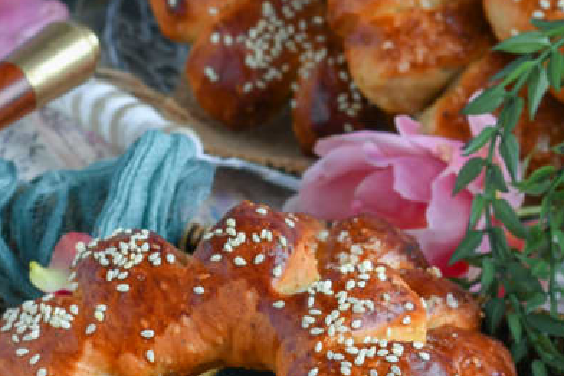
Query: the brass band on handle at pixel (58,59), width
Measure in cm.
Result: approx. 2.4 centimeters
Query: Given the glazed brioche bread at pixel (249,311) and the brass band on handle at pixel (58,59), return the one closer to the camera.
Result: the glazed brioche bread
